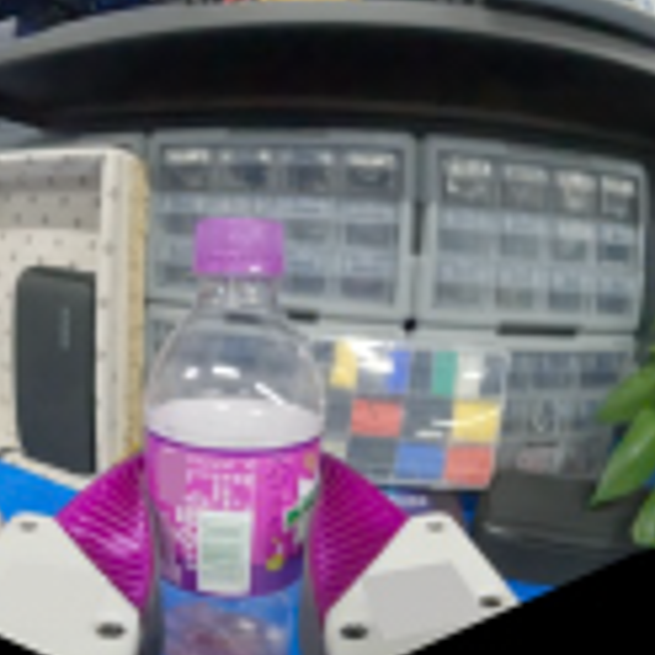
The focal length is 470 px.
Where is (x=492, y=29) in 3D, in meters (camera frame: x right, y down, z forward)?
(0.135, -0.208, 0.276)

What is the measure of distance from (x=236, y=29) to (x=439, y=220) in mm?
249

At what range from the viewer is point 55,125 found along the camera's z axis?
0.594 m

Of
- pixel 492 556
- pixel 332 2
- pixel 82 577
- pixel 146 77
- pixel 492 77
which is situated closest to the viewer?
pixel 82 577

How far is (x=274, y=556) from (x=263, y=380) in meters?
0.050

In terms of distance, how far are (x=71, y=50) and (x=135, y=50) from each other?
59 millimetres

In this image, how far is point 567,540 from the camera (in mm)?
301

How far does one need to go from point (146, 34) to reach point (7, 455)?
1.531 feet

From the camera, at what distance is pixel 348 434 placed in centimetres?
41.8

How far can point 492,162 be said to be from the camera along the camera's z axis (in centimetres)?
41.6

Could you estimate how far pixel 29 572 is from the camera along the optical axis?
6.9 cm

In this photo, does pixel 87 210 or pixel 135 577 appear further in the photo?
pixel 87 210

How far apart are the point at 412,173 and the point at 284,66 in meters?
0.159

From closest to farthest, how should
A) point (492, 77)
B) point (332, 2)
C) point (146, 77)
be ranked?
point (332, 2) < point (492, 77) < point (146, 77)

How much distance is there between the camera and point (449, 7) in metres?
0.274

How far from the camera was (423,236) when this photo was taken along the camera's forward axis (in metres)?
0.437

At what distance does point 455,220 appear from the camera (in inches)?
16.88

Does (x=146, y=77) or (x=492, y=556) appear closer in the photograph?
(x=492, y=556)

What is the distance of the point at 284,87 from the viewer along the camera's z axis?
469 mm

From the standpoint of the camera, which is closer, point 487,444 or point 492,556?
point 492,556

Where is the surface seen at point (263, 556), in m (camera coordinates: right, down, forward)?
(-0.014, 0.062, 0.114)

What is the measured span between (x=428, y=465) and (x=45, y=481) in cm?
38.7

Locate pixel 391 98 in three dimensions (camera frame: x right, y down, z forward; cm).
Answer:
(8.6, -26.2, 49.9)
